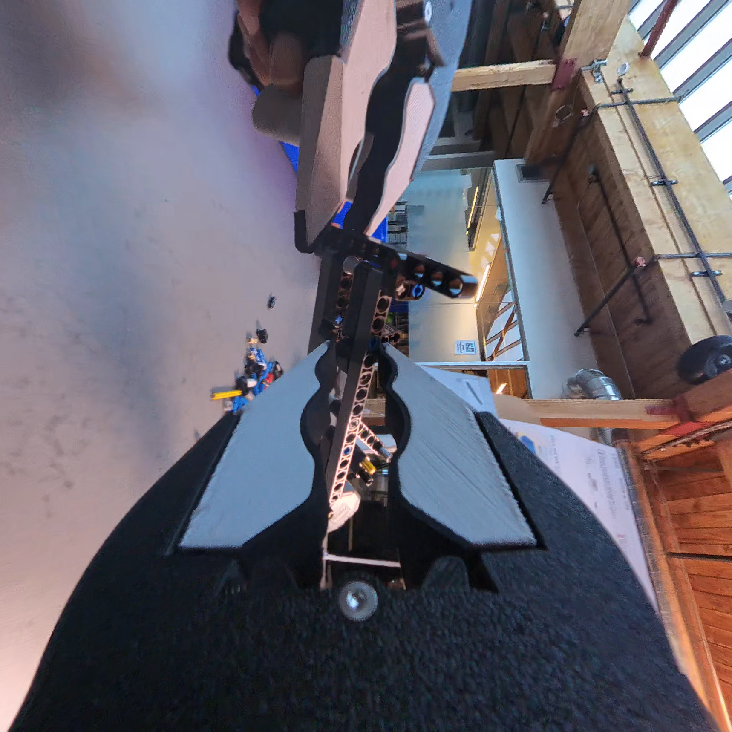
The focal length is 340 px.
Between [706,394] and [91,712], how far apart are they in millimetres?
3346

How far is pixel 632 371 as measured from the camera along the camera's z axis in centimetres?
400.6

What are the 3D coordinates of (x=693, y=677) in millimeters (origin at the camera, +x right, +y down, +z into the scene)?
(2677, 2564, 2749)

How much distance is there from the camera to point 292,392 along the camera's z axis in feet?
0.34

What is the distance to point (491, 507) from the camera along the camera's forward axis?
0.227 feet

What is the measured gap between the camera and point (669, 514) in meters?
3.42

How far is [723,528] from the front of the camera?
9.310 ft

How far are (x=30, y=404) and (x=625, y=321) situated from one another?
5.13 m

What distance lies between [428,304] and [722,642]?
14.275ft

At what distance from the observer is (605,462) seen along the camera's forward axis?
59.1 centimetres

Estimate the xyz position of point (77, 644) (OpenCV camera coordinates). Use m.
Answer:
(-0.042, 0.041, 0.048)

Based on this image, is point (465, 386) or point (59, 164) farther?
point (465, 386)

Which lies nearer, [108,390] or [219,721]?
[219,721]

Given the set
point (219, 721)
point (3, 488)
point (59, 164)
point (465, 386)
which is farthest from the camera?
point (465, 386)

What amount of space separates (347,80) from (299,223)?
51mm

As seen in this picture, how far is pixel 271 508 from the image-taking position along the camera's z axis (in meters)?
0.07

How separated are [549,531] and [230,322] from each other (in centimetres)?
27.1

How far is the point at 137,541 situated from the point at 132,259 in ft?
0.55

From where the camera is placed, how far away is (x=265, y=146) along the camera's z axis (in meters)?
0.37

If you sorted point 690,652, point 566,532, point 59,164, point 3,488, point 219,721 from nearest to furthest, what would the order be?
point 219,721, point 566,532, point 3,488, point 59,164, point 690,652

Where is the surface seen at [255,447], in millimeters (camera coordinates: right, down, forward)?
(-27, 20, 83)

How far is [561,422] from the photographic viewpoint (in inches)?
105.81
